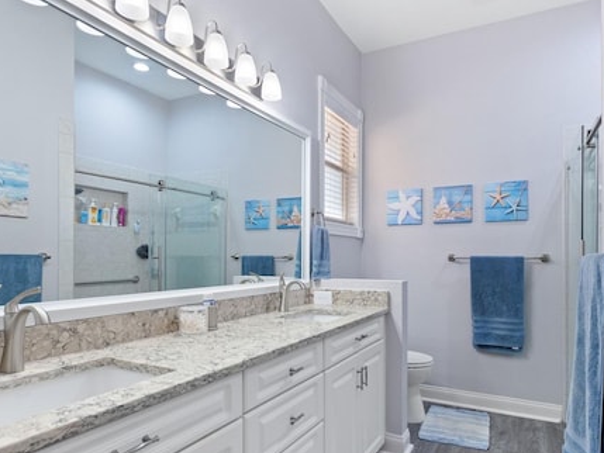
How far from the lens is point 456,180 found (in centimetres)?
301

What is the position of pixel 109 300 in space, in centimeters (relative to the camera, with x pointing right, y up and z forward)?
(-66, -26, 141)

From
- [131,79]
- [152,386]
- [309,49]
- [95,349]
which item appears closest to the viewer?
[152,386]

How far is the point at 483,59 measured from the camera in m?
2.99

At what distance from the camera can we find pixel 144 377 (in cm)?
113

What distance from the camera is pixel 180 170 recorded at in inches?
73.5

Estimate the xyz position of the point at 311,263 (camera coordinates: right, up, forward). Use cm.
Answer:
(7, -24, 251)

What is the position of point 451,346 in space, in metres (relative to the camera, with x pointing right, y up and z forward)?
(1.15, -0.93, 2.92)

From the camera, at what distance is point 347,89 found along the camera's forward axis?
3.19 metres

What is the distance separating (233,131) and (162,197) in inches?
21.3

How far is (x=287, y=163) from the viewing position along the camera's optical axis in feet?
8.14

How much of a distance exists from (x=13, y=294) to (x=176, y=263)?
648 millimetres

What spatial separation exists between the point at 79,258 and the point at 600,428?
1.54 metres

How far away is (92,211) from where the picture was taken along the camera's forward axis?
1.47 metres

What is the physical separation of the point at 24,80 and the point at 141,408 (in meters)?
1.06

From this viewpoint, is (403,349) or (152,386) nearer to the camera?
(152,386)

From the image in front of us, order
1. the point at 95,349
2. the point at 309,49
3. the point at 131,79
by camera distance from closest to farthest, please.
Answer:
the point at 95,349
the point at 131,79
the point at 309,49

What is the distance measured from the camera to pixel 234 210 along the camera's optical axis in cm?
217

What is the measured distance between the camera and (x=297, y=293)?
2.38 m

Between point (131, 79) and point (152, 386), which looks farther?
point (131, 79)

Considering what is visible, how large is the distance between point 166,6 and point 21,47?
584mm

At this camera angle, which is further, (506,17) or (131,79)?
(506,17)

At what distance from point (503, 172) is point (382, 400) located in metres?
1.85
